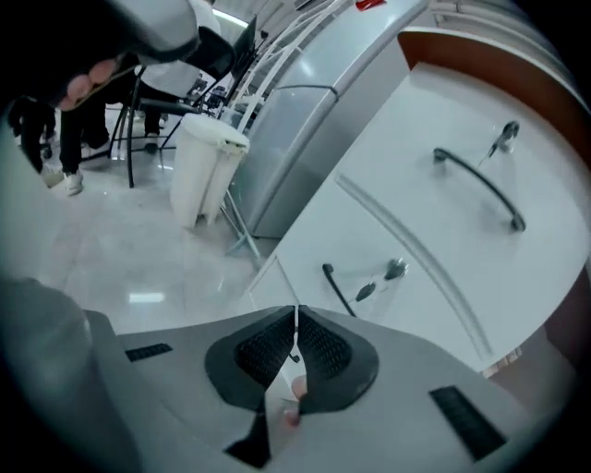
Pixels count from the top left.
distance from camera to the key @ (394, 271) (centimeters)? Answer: 11.2 cm from the camera.
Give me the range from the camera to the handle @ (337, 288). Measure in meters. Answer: 0.157 m or so.
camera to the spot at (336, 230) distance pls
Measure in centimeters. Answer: Roughly 18.0 cm.
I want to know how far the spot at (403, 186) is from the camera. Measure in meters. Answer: I'd estimate 0.122 m.
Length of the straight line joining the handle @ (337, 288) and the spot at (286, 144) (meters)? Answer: Best guess: 0.453 m.
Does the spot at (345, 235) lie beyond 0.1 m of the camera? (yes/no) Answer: yes
